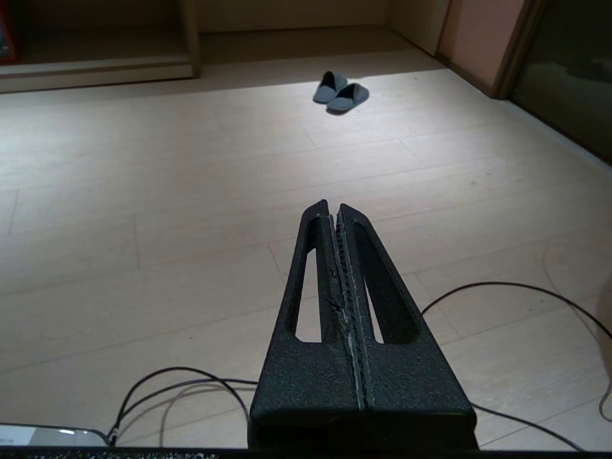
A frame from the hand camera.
farther item, the spot at pixel [58, 58] vs the spot at pixel [175, 155] = The spot at pixel [58, 58].
farther item, the spot at pixel [123, 223] vs the spot at pixel [6, 352] = The spot at pixel [123, 223].
farther item, the spot at pixel [248, 109] vs the spot at pixel [510, 281] = The spot at pixel [248, 109].
the spot at pixel [123, 223] to the spot at pixel [149, 241] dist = 10.6 centimeters.
Euclidean distance the spot at pixel [248, 109] to the spot at pixel [6, 352] = 113.1 centimeters.
the spot at pixel [510, 281] / the spot at pixel [175, 155] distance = 105.0 centimeters.
measured depth of the spot at pixel [149, 241] = 103.6 centimeters.
